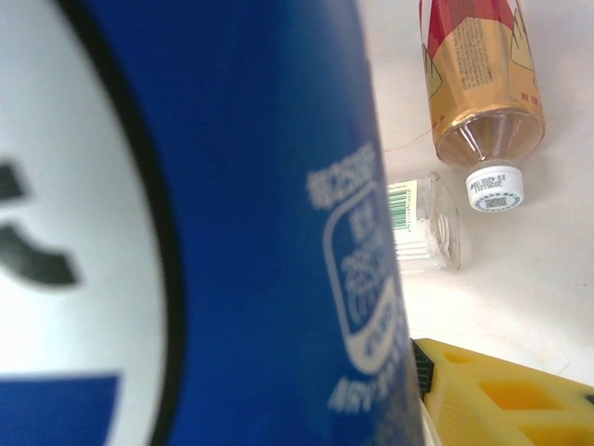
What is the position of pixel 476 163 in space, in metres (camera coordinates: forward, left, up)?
(0.225, -0.112, 0.037)

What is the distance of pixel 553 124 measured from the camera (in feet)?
0.814

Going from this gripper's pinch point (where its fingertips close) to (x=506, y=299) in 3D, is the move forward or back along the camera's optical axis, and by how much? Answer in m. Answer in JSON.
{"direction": "forward", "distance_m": 0.129}

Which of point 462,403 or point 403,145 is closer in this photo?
point 462,403

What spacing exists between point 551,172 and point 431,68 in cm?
10.6

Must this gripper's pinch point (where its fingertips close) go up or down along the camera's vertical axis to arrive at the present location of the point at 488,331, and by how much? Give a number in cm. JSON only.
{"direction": "down", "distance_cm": 3.2}

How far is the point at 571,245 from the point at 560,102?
10.6 cm

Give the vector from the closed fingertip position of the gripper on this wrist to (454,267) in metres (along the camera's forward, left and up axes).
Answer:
(0.143, -0.103, 0.005)

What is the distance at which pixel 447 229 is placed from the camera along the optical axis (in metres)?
0.225

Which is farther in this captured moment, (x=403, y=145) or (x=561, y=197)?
(x=403, y=145)

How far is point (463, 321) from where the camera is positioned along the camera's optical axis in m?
0.231

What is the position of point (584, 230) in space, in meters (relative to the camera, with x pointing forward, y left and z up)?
(0.214, -0.172, -0.005)

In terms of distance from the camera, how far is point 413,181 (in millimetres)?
216

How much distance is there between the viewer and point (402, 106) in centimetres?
32.8

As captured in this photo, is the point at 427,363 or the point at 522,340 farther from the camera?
the point at 522,340

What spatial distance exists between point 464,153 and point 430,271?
8.3 cm

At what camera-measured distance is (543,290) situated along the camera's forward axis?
21.4cm

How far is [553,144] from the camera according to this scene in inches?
9.57

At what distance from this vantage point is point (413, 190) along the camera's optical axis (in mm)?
212

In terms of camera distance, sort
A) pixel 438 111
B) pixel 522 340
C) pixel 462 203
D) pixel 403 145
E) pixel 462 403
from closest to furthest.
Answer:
pixel 462 403 → pixel 522 340 → pixel 438 111 → pixel 462 203 → pixel 403 145

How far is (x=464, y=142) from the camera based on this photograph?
0.745ft

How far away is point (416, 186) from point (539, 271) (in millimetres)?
93

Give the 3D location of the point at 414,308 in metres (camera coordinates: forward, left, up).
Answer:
(0.251, -0.082, -0.059)

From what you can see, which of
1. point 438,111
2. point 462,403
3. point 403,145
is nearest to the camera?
point 462,403

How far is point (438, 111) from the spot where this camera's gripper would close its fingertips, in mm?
203

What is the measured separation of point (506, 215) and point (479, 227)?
1.8cm

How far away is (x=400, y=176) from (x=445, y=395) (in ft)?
0.833
